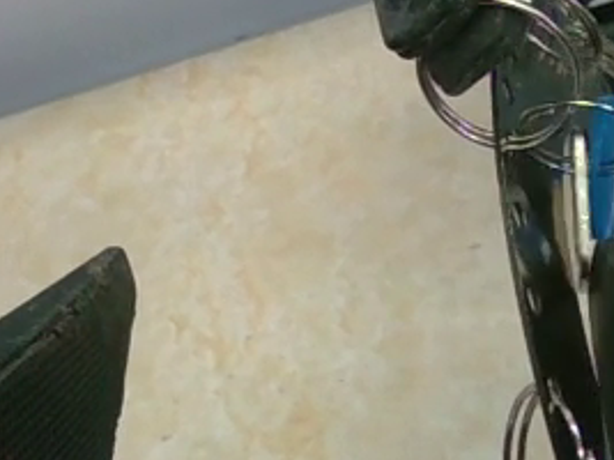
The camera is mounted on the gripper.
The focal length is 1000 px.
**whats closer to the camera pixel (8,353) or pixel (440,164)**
pixel (8,353)

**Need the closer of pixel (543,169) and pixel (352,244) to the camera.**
pixel (543,169)

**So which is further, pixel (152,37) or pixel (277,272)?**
pixel (152,37)

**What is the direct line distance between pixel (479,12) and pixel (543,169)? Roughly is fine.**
2 cm

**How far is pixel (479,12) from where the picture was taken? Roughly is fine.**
13 cm

